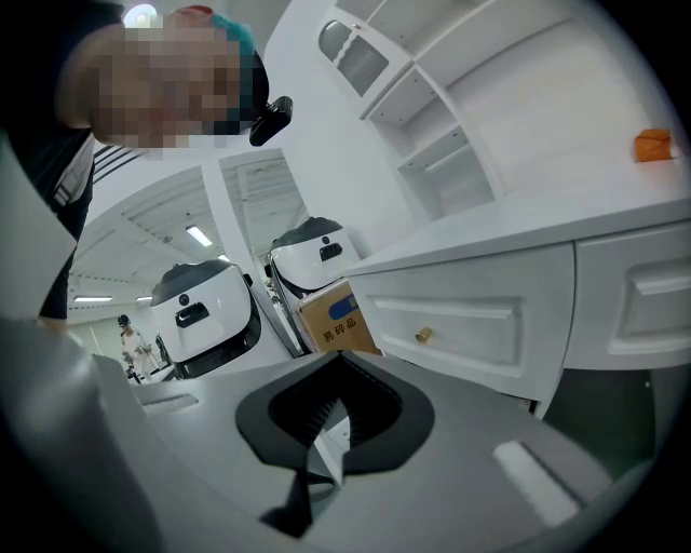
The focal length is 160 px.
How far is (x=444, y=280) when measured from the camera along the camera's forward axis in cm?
18.4

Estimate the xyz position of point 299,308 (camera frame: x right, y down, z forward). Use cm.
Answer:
(-16.6, 13.1, 58.4)

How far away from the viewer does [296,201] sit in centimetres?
365.5

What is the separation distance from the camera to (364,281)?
332 millimetres

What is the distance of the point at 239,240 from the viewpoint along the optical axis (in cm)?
139.2

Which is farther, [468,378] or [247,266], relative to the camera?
[247,266]

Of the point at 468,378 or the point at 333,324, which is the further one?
the point at 333,324

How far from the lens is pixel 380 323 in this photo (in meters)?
0.349

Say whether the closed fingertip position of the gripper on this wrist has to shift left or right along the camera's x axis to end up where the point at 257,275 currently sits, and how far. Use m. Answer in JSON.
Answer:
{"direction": "left", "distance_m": 0.823}

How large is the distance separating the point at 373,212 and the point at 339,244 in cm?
29.1

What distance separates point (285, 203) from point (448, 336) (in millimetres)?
3992

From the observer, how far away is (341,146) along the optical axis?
915 mm

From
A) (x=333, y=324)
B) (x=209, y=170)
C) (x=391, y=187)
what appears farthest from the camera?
(x=209, y=170)

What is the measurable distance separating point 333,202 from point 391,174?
61.5 cm

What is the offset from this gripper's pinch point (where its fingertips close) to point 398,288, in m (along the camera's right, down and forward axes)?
(0.096, -0.027, 0.152)

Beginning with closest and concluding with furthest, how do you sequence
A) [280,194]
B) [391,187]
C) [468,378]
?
[468,378]
[391,187]
[280,194]

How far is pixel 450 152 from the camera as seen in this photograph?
0.472 meters

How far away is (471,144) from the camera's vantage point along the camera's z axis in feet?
0.950

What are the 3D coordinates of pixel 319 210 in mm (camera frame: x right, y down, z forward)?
(-244, -602, 1492)

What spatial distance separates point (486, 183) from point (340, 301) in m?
0.726

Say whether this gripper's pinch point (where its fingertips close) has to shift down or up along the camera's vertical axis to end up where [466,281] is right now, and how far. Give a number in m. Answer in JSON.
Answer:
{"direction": "up", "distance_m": 0.043}

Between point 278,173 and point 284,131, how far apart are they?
1059 mm

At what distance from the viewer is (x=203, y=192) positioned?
5.996 ft

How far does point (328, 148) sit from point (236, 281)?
1.080 m

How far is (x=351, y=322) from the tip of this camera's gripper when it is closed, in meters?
0.571

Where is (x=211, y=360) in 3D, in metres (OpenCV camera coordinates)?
(-0.596, 0.390, 0.556)

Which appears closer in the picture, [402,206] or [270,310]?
[402,206]
